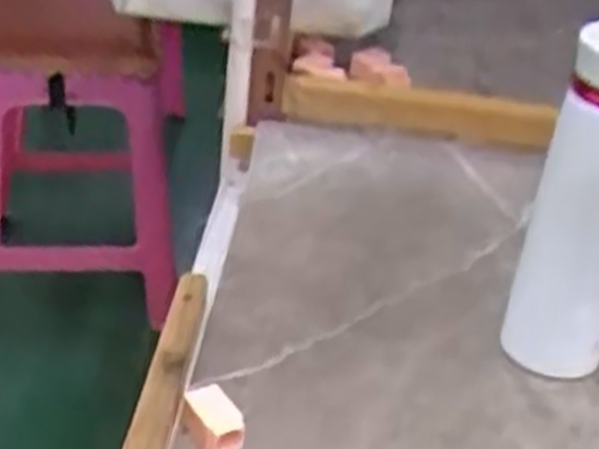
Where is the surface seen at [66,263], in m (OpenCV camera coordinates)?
(-0.398, 0.067, 1.758)

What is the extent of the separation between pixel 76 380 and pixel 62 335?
0.259 feet

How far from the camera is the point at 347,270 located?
775mm

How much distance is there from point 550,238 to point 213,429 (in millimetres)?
253

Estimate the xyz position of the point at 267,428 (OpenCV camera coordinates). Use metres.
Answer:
(-0.019, 0.118, 0.595)

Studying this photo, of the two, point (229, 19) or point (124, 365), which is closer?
point (229, 19)

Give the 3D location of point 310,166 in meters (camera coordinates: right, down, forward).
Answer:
(0.009, -0.049, 0.876)

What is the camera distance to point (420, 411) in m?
0.623

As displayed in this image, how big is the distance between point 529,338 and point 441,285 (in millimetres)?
75

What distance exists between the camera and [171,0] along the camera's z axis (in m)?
0.950

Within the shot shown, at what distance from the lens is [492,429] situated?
63.5 centimetres

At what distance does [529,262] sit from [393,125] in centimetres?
24.9

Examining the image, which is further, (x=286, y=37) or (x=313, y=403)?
(x=286, y=37)

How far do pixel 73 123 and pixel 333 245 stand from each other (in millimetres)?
980

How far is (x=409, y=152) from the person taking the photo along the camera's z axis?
35.41 inches

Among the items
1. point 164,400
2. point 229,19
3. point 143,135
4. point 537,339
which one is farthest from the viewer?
point 143,135

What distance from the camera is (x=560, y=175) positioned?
2.052 feet

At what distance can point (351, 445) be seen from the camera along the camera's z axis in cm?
58.9

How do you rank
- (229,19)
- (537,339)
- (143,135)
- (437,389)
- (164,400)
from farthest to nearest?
(143,135), (229,19), (537,339), (437,389), (164,400)

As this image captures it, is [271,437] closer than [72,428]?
Yes

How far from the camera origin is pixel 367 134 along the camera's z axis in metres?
0.906

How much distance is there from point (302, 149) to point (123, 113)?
761 mm

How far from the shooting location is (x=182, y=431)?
58.3 centimetres
